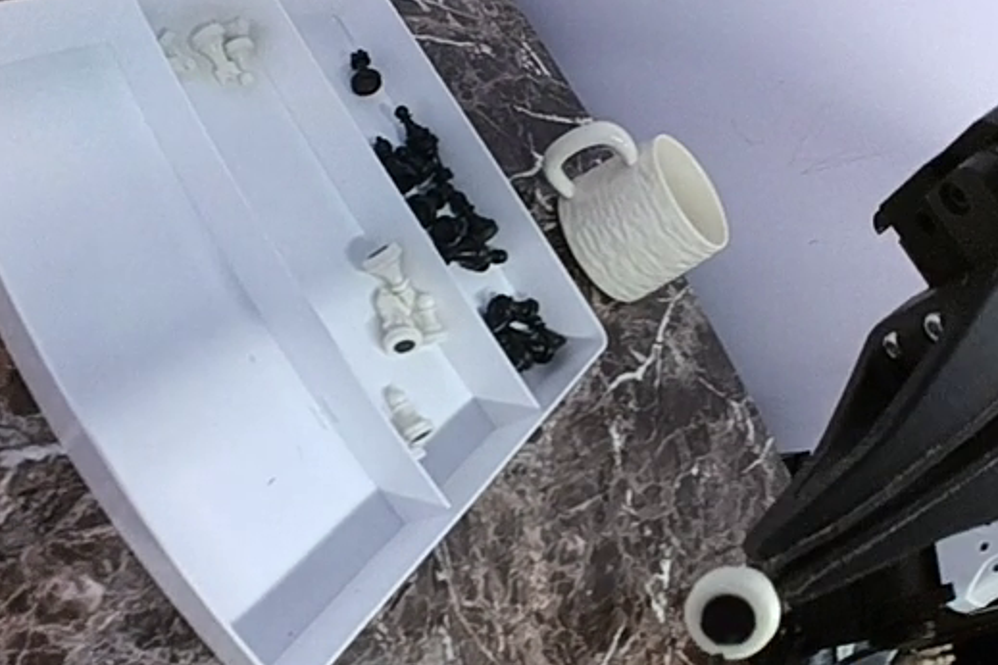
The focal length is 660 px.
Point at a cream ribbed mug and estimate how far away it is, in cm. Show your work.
Pixel: (643, 220)
Edge pixels: (588, 123), (676, 276)
Size in the image = √((676 − 588)² + (276 − 123)²) = 177 px
Real size ≈ 11.9 cm
Distance = focal length × real size / size in the image = 660 × 11.9 / 177 = 44.4 cm
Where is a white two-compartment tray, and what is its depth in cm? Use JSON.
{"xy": [166, 231], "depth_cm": 23.0}
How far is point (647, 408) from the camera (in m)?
0.45
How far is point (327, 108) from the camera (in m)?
0.29
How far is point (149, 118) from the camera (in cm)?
23.4
